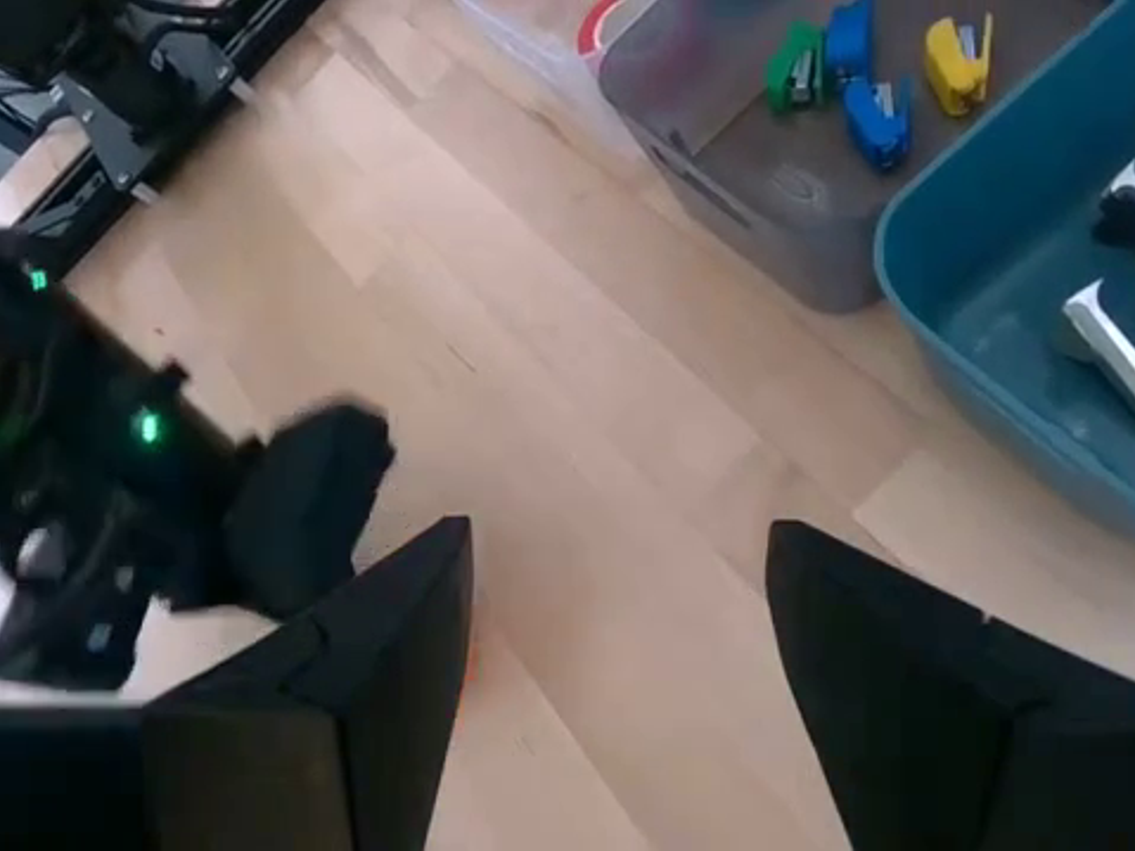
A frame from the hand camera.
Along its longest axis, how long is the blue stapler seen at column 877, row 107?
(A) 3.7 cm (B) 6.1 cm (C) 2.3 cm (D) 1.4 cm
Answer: A
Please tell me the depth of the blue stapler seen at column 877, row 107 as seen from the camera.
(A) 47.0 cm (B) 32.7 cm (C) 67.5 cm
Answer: B
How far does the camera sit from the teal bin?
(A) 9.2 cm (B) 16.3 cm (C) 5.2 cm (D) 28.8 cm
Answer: D
